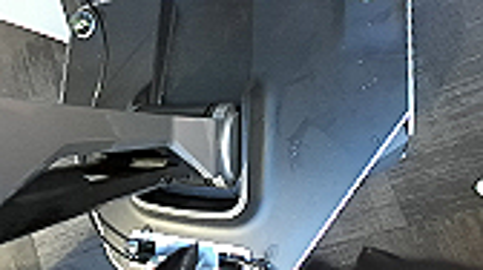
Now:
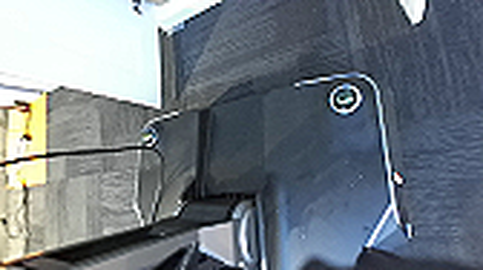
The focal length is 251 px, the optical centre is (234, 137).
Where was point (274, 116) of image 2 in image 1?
[253, 17]
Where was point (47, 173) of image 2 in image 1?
out of view
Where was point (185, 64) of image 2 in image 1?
out of view
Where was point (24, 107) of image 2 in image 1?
out of view
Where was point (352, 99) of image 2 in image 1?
out of view
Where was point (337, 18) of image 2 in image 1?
out of view
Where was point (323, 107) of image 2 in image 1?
out of view
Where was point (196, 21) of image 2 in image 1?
out of view
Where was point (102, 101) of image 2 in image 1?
out of view
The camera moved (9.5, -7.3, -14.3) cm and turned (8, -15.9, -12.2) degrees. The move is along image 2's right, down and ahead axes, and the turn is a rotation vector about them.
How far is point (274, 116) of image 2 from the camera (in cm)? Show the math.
In image 1: (253, 17)
Lens distortion: small
Corrected for the turn = (253, 17) rotated by (-8, 15.9, 12.2) degrees = (345, 65)
Shift in x = 345 - 274 = 71 px
Pixels from centre = 345 - 234 = 111 px
Depth = (focal length * move right - pixels from centre * move ahead) / shift = (251 * 9.5 - 111 * (-14.3)) / 71 = (2384.5 - (-1587.3)) / 71 = 3971.8 / 71 = 55.9 cm
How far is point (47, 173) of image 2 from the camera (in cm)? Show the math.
In image 1: out of view, so can't triangulate
Estimated depth ≈ 157.4 cm
